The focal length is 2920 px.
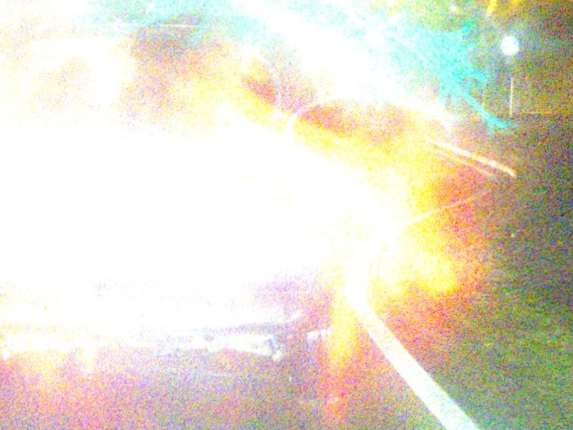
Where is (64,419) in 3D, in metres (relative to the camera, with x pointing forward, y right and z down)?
(12.06, -0.92, 0.84)

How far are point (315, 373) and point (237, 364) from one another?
1.07ft

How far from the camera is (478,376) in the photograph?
1444 cm

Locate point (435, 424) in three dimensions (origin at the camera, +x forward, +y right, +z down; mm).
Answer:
(12068, 611, 854)

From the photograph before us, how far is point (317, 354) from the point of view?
39.0ft

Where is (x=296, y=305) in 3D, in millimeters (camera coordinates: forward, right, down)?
(11802, 42, 360)

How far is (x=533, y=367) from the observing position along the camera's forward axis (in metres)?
13.7

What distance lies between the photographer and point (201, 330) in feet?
38.8

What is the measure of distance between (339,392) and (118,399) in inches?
35.2

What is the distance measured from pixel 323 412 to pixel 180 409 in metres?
0.61

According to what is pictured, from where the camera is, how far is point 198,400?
11.8 meters

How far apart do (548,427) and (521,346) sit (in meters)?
2.25

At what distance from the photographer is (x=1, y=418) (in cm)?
1180

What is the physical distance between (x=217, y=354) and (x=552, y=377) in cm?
197

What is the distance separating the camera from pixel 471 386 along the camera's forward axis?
1290 centimetres

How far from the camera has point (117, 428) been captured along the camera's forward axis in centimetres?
1185

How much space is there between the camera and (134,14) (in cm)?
1184
